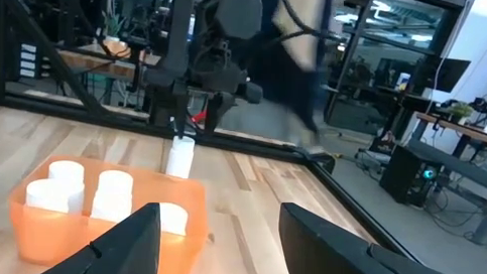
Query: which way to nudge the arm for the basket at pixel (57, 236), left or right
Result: left
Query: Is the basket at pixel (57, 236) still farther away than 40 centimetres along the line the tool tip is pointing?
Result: no
